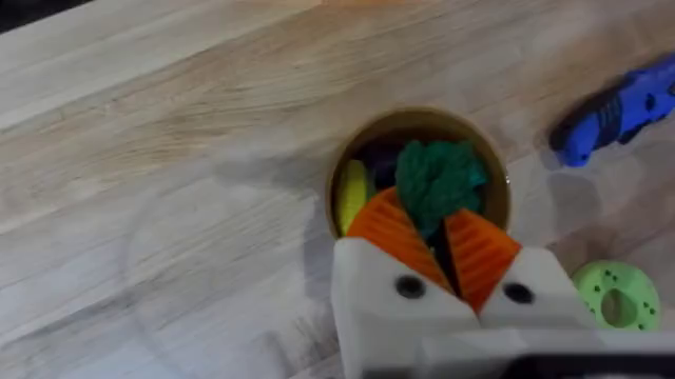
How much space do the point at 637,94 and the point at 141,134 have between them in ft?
1.568

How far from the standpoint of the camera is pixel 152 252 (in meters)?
0.357

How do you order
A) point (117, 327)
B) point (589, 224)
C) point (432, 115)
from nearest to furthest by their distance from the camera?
1. point (432, 115)
2. point (117, 327)
3. point (589, 224)

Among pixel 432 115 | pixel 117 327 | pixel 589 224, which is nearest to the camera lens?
pixel 432 115

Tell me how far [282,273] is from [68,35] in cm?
30.8

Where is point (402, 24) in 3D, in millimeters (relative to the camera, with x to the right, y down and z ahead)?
(70, -174, 397)

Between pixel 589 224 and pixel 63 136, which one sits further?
pixel 589 224

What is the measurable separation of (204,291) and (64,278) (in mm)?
125

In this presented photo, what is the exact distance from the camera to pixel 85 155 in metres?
0.360

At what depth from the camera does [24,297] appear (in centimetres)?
34.4

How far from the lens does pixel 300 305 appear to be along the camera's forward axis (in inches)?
14.31

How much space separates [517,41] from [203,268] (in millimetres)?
394

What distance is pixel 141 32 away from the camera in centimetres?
37.5

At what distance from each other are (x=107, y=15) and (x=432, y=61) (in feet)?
1.070

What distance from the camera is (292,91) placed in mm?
382

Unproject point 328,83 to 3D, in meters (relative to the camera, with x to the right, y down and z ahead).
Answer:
(-0.006, -0.110, 0.386)

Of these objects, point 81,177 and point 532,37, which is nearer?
point 81,177

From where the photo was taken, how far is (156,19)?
0.377 metres

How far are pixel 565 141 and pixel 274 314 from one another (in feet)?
1.067

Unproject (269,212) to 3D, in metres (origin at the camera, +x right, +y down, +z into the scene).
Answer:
(-0.062, 0.018, 0.369)

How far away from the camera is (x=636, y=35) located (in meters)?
0.417

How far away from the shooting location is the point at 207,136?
371mm
